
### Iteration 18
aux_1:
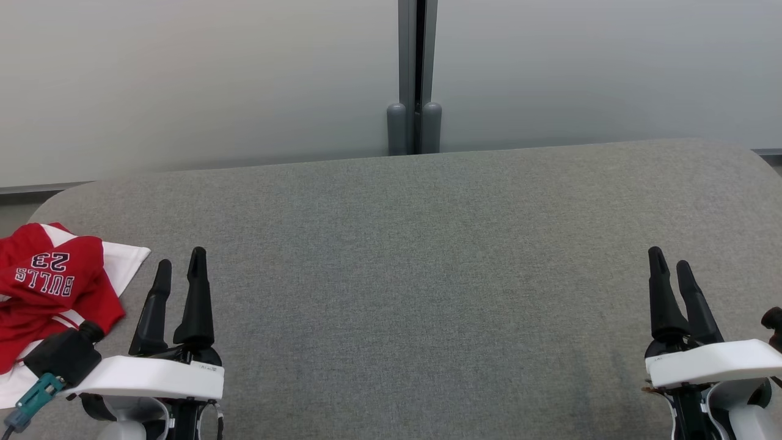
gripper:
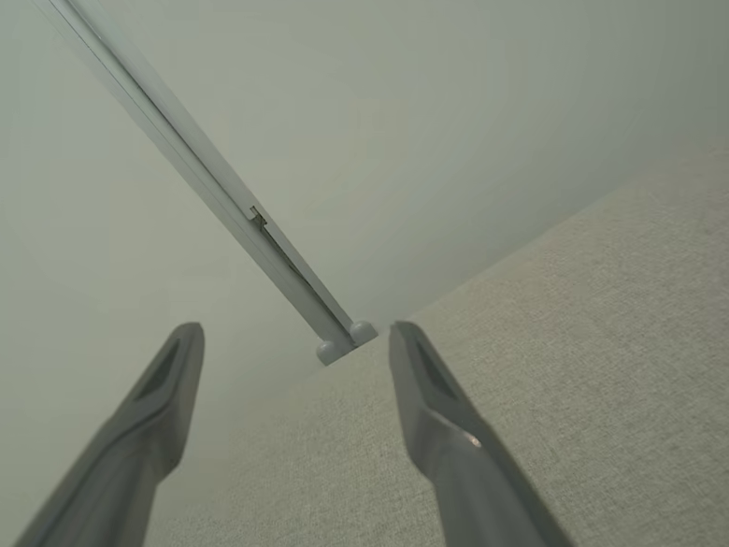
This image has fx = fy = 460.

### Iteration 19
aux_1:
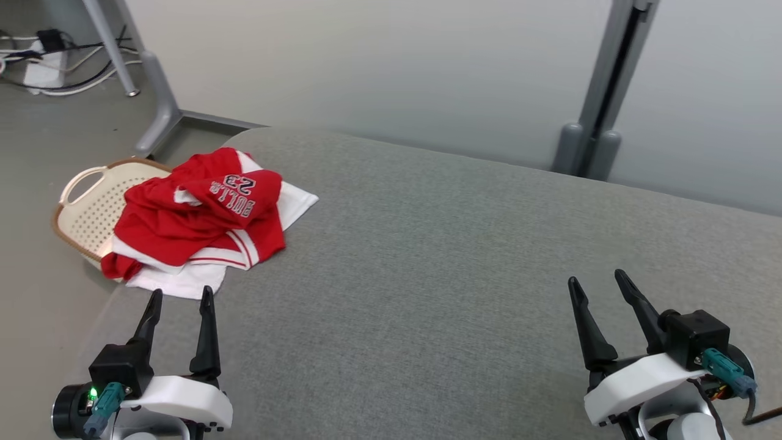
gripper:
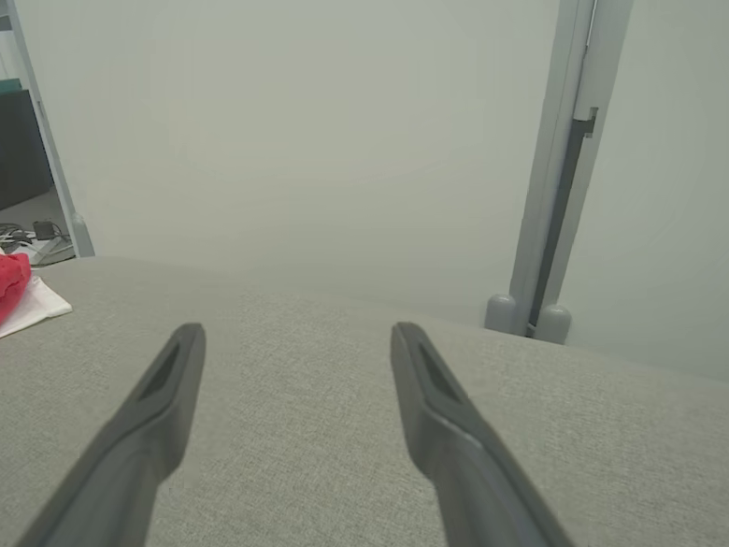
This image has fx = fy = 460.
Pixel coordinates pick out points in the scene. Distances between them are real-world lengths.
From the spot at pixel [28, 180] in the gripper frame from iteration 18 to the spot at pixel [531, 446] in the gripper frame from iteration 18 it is 76.9 centimetres.
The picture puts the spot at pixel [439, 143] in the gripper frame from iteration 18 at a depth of 70.0 centimetres.
